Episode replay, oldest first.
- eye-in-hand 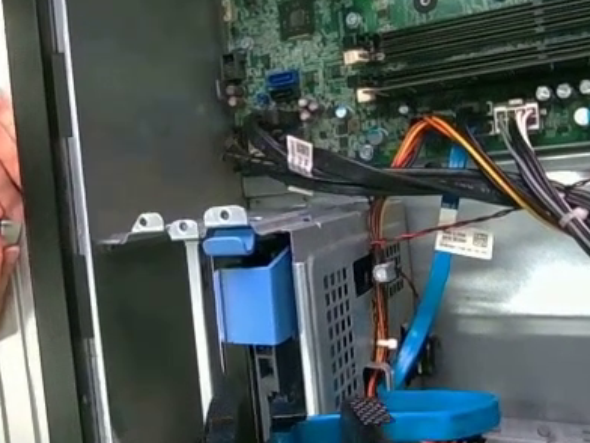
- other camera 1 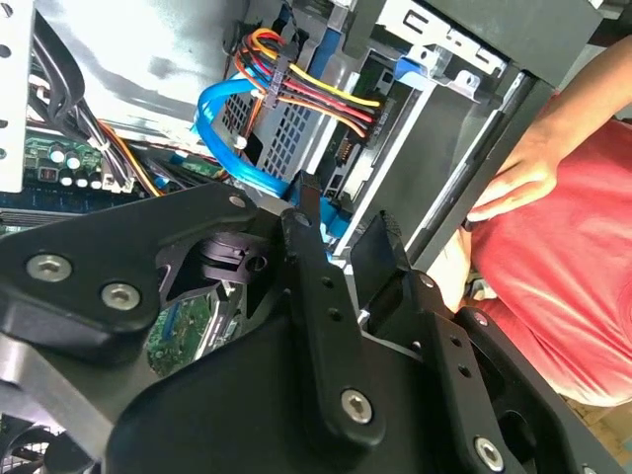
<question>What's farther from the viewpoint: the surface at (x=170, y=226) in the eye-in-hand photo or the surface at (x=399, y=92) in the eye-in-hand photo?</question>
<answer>surface at (x=399, y=92) in the eye-in-hand photo</answer>
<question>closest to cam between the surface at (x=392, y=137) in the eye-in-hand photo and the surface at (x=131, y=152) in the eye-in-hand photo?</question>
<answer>surface at (x=131, y=152) in the eye-in-hand photo</answer>
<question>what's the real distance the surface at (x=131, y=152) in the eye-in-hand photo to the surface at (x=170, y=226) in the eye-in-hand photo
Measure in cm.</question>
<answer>5.9</answer>
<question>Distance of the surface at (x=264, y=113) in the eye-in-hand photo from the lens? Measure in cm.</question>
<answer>31.2</answer>
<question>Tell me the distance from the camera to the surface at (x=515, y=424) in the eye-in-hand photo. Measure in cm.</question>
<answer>32.7</answer>
